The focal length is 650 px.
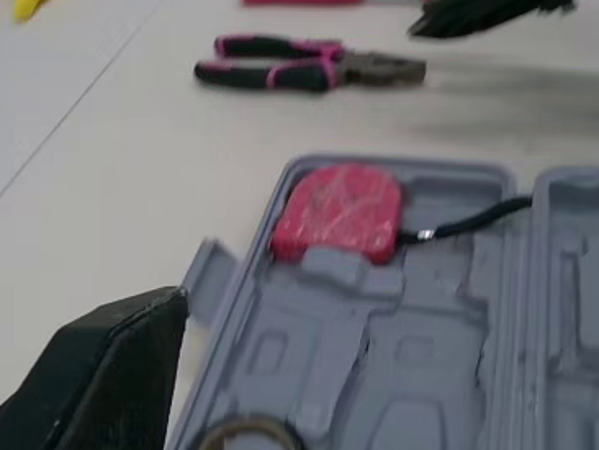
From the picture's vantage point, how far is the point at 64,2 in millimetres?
596

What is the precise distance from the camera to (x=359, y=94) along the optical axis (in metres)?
0.423

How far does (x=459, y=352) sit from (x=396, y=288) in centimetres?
4.1

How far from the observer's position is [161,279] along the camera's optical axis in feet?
1.110

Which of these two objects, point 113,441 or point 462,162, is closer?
point 113,441

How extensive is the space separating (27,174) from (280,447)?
277 millimetres

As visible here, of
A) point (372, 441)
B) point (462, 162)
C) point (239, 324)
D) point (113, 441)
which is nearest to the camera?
point (113, 441)

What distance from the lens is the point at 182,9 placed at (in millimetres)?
558

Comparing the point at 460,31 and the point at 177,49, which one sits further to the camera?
the point at 177,49

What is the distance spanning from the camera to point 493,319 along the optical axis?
260 millimetres

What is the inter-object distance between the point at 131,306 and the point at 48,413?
0.023 metres

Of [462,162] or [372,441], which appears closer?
[372,441]

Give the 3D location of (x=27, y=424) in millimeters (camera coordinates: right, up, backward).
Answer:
(-26, -19, -63)

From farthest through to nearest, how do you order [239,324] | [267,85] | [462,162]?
1. [267,85]
2. [462,162]
3. [239,324]

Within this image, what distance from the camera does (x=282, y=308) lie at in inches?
11.60

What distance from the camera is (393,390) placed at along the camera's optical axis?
0.255 m

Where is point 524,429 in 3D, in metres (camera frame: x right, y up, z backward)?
(0.080, -0.073, -0.220)

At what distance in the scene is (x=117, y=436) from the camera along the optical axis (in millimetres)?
73

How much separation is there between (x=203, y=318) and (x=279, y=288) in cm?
3.9

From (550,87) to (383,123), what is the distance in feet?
0.351

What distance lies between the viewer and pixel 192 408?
0.255 m

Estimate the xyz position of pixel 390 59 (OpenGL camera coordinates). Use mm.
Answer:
(60, 107, -417)

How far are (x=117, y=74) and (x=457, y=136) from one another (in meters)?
0.269
